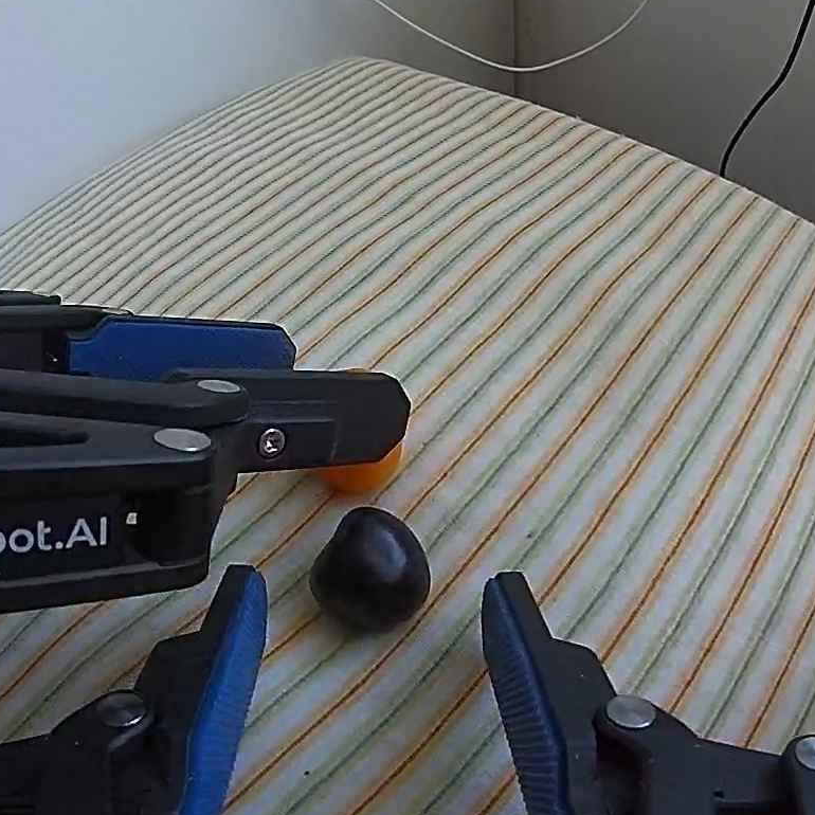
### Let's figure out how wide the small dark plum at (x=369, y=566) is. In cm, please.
Roughly 2.4cm.

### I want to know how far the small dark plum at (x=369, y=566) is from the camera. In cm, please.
Roughly 13.0cm.

